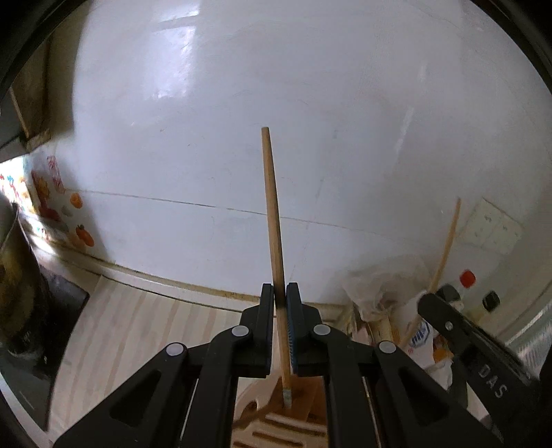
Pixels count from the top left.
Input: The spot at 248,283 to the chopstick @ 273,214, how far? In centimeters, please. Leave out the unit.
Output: 24.6
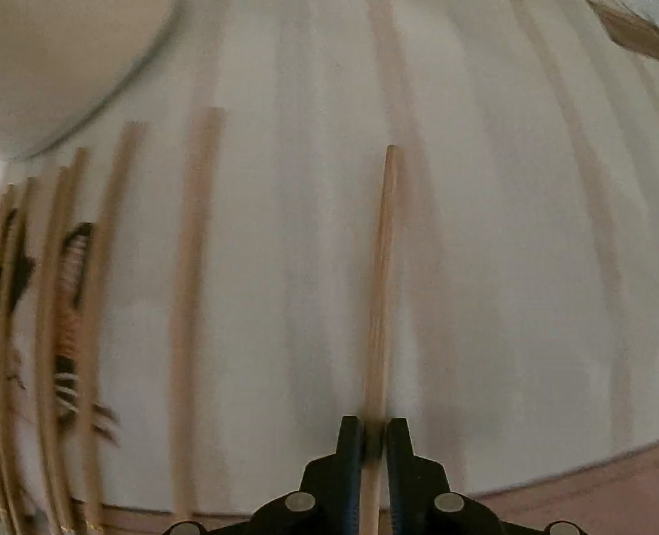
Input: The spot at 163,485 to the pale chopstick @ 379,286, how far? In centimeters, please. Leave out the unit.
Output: 11.6
